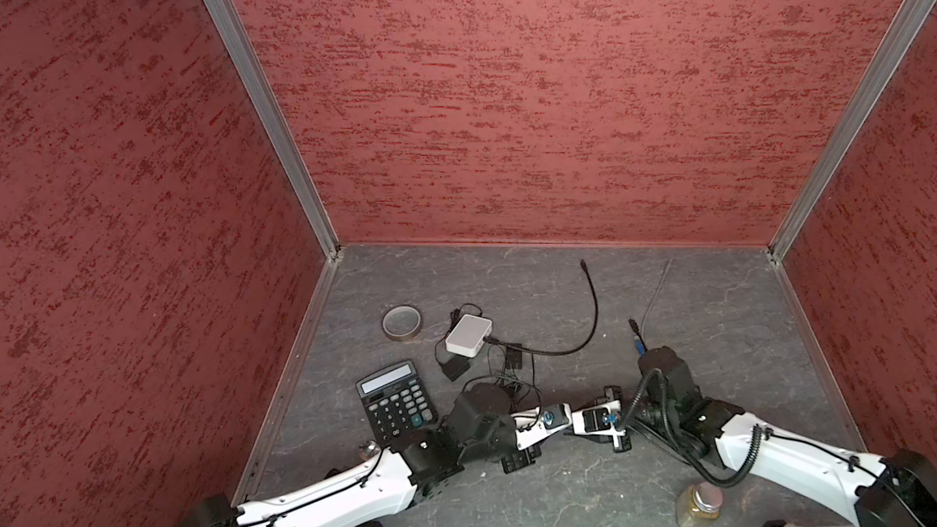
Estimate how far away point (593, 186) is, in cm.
112.9
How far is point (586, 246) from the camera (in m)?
1.266
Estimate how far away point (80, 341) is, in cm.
57.9
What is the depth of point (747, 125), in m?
1.006
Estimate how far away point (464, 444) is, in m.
0.605
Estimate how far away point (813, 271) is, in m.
1.143
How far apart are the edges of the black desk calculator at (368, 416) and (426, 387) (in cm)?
12.0
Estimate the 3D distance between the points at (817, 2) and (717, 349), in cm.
68.1
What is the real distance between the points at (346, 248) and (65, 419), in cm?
74.0
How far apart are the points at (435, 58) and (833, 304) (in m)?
1.003
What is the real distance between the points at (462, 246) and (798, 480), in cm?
93.5
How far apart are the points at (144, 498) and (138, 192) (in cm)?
43.8
